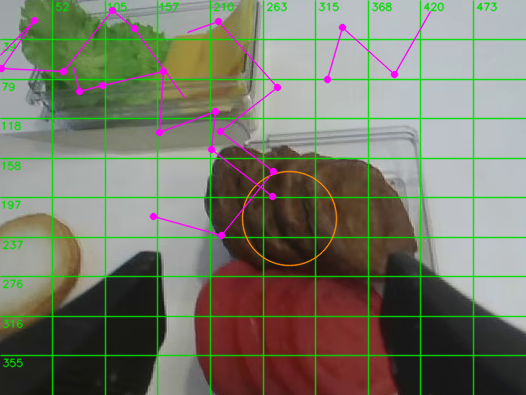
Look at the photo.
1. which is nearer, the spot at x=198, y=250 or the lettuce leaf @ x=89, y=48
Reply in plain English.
Closer: the spot at x=198, y=250
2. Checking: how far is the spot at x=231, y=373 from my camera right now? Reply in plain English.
Close to 0.274 m.
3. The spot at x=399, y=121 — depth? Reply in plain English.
About 0.419 m from the camera.
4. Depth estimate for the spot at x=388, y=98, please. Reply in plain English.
Roughly 0.434 m from the viewpoint.
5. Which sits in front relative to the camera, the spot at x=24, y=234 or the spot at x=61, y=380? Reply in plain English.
The spot at x=61, y=380 is nearer the lens.
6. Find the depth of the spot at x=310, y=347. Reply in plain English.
Looks like 0.287 m.
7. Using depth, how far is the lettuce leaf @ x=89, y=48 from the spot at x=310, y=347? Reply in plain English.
That's roughly 0.347 m.
